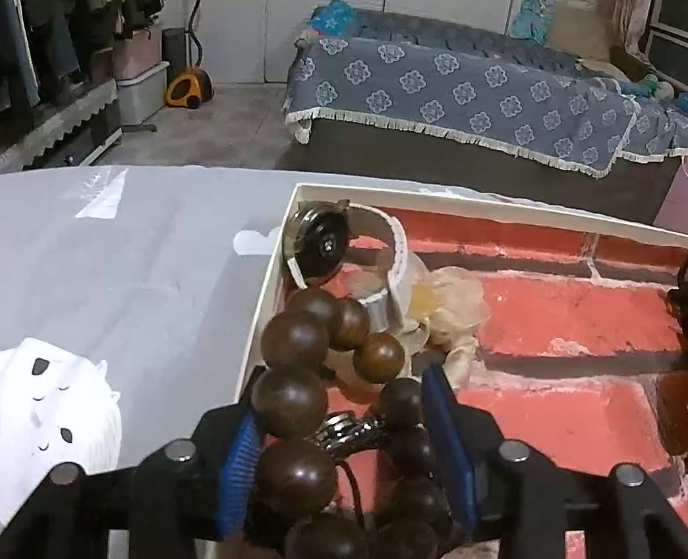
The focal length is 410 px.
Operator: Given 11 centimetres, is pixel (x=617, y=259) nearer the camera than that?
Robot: No
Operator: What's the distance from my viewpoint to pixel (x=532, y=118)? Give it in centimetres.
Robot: About 123.5 centimetres
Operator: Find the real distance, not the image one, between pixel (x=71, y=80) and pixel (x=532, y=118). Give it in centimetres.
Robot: About 196.9 centimetres
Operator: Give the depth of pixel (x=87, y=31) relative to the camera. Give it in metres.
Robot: About 1.323 metres
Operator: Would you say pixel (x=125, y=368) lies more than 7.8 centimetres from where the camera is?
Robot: Yes
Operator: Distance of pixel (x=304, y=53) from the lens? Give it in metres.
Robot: About 1.149 metres
